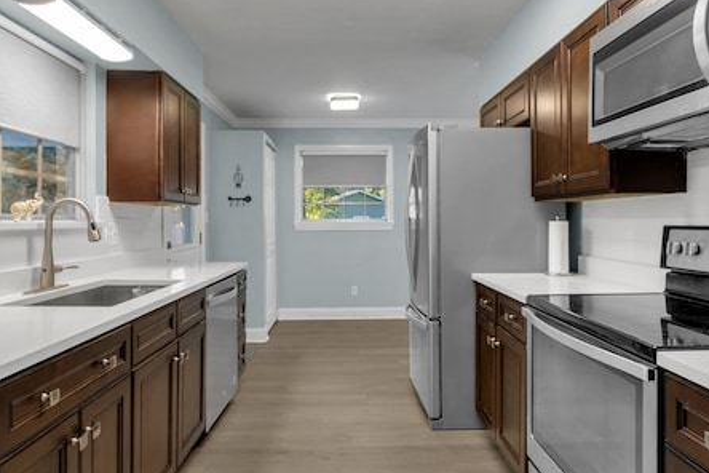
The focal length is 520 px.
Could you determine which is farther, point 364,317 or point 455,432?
point 364,317

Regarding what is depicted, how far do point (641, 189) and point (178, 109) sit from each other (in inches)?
104

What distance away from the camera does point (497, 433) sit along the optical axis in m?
2.58

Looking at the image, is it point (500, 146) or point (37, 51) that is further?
point (500, 146)

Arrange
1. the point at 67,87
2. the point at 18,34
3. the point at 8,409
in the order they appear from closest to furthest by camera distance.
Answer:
1. the point at 8,409
2. the point at 18,34
3. the point at 67,87

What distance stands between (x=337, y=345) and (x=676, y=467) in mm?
4045

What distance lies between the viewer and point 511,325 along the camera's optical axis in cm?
234

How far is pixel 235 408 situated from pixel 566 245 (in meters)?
2.25

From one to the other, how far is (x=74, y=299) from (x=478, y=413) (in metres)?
2.17

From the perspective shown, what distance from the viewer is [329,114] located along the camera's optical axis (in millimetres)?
6153

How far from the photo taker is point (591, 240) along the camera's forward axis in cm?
272

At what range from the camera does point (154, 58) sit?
291 centimetres

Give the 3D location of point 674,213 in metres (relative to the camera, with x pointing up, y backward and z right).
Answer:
(0.09, -2.04, 1.27)

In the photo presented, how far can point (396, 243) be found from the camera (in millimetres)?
6523

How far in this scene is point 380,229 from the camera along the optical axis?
21.4 ft

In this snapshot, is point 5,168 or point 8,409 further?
point 5,168

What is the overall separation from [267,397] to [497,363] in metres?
1.72

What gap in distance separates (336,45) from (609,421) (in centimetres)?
314

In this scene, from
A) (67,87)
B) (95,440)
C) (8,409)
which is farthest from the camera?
(67,87)

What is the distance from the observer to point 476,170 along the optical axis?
291 cm

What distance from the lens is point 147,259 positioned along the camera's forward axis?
11.4 feet

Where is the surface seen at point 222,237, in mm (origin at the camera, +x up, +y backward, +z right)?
(-8, -5395, -1373)

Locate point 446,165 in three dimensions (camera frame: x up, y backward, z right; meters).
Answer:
(0.40, -2.91, 0.52)
